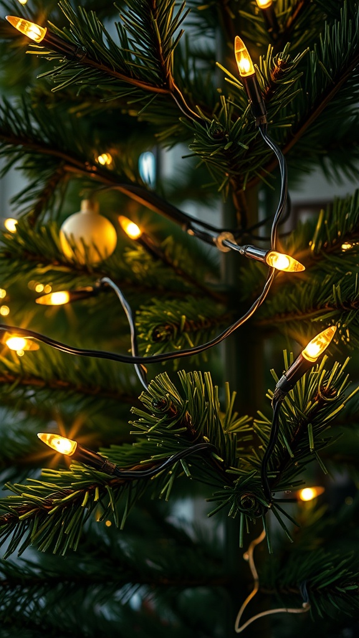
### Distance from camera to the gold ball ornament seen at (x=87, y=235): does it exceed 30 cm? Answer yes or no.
Yes.

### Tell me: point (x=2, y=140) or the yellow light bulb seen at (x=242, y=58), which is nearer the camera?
The yellow light bulb seen at (x=242, y=58).

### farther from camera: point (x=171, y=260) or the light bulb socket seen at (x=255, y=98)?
Point (x=171, y=260).

